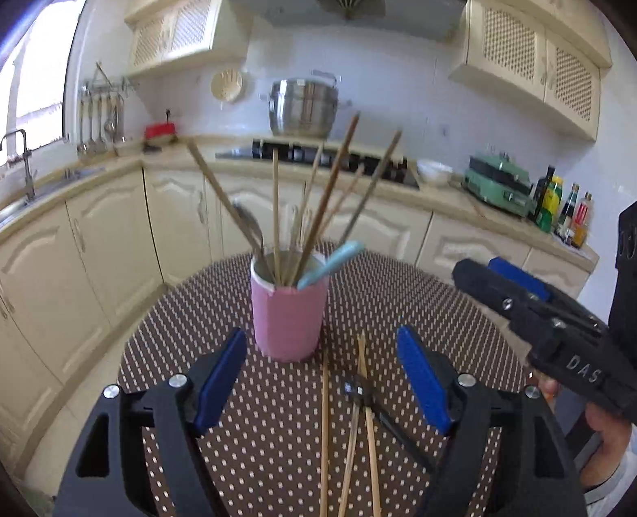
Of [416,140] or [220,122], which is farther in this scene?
[220,122]

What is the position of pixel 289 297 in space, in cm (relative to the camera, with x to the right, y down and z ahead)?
(-2.5, 3.4, 21.5)

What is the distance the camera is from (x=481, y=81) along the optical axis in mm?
681

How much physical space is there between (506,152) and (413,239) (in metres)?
0.843

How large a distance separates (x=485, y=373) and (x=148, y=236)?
4.445 feet

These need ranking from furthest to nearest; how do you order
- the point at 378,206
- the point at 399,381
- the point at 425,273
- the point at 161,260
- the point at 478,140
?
the point at 161,260 → the point at 478,140 → the point at 378,206 → the point at 425,273 → the point at 399,381

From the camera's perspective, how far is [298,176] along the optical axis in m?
0.744

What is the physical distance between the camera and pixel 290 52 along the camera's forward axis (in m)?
0.977

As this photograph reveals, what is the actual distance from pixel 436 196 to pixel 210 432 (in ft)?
2.605

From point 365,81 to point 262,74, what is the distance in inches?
22.03

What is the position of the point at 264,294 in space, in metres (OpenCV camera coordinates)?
(-0.050, 0.033, 0.223)

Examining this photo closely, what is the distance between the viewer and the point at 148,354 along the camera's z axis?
0.236 m

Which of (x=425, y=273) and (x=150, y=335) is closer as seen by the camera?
(x=150, y=335)

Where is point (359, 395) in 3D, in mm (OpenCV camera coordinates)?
(43, 146, 235)

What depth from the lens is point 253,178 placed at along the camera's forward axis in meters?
0.789

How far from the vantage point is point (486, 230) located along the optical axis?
66.6cm

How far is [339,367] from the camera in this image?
0.270m

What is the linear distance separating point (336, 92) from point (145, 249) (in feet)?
3.740

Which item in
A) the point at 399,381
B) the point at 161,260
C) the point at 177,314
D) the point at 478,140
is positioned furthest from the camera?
the point at 161,260

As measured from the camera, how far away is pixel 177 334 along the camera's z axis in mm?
272

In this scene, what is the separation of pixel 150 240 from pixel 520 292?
135.7 cm

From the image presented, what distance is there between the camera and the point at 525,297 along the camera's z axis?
0.298 ft

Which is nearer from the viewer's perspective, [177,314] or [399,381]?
[399,381]
